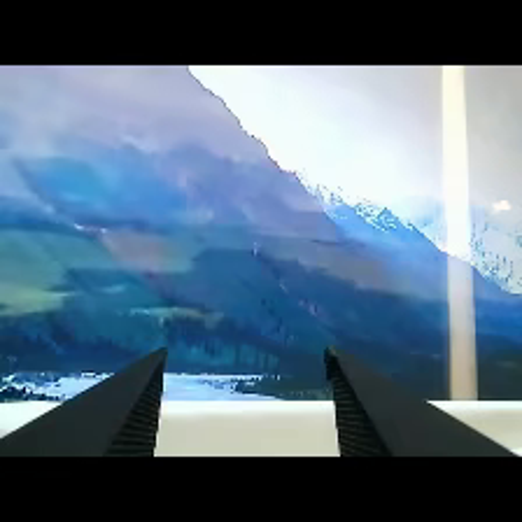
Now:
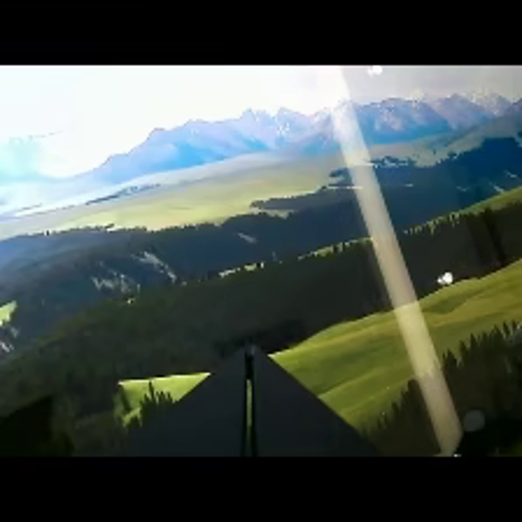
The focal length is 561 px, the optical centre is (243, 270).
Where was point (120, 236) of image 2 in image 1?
[329, 284]
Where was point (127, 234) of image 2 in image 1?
[336, 284]
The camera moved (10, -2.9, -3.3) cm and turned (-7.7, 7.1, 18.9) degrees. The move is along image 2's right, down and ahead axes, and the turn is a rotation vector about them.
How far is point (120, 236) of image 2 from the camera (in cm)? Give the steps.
Match in image 1: (329, 284)
Lens distortion: small
Corrected for the turn = (329, 284) rotated by (7.7, -7.1, -18.9) degrees = (248, 193)
Shift in x = 248 - 120 = 128 px
Pixels from centre = 248 - 243 = 5 px
Depth = (focal length * move right - pixels from centre * move ahead) / shift = (561 * 10 - 5 * (-3.3)) / 128 = (5610 - (-16.5)) / 128 = 5626.5 / 128 = 44.0 cm
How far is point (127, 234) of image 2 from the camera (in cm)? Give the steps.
Match in image 1: (336, 284)
Lens distortion: small
Corrected for the turn = (336, 284) rotated by (7.7, -7.1, -18.9) degrees = (254, 190)
Shift in x = 254 - 127 = 127 px
Pixels from centre = 254 - 243 = 11 px
Depth = (focal length * move right - pixels from centre * move ahead) / shift = (561 * 10 - 11 * (-3.3)) / 127 = (5610 - (-36.3)) / 127 = 5646.3 / 127 = 44.5 cm
